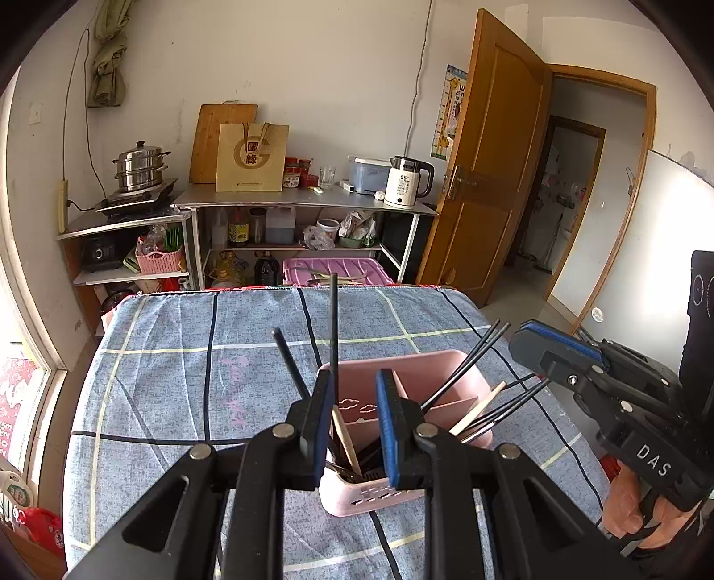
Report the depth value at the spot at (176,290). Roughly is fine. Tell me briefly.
I'd estimate 1236 mm.
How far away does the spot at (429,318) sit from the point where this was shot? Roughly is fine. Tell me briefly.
Somewhere near 532 mm.
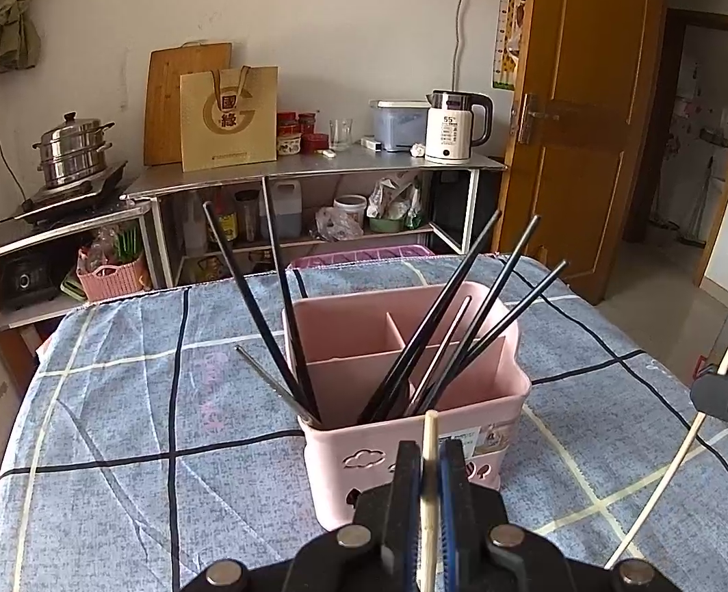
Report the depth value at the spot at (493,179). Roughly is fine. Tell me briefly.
I'd estimate 1382 mm.
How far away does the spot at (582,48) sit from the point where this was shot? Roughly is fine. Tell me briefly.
Somewhere near 1181 mm.
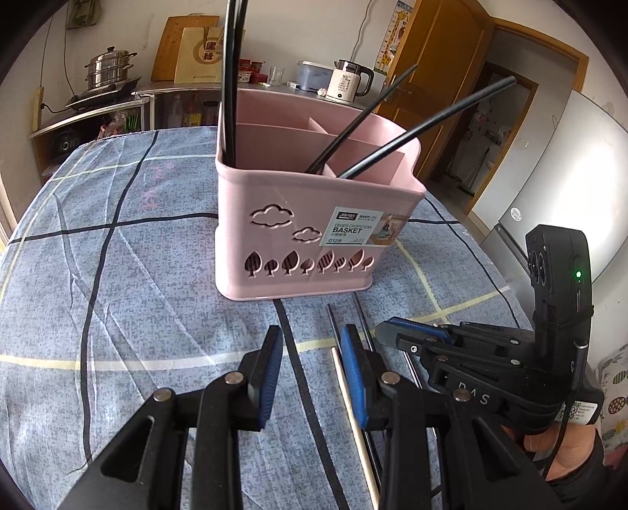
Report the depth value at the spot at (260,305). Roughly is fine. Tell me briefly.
I'd estimate 187 mm.
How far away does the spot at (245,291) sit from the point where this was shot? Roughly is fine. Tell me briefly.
Somewhere near 184 mm.
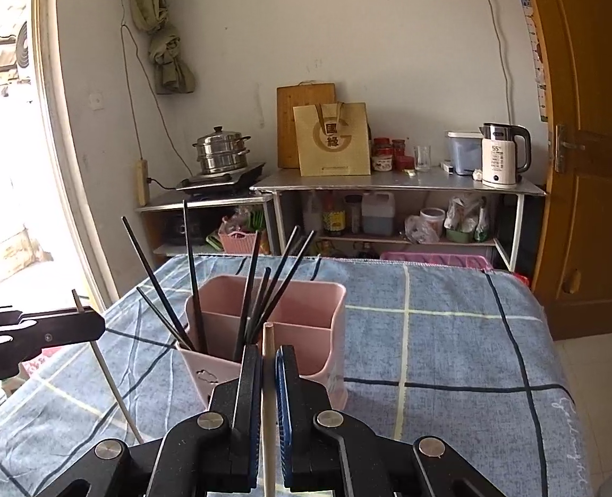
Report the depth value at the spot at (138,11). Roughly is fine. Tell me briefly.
I'd estimate 1234 mm.
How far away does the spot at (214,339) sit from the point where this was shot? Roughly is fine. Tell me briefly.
Somewhere near 316 mm.
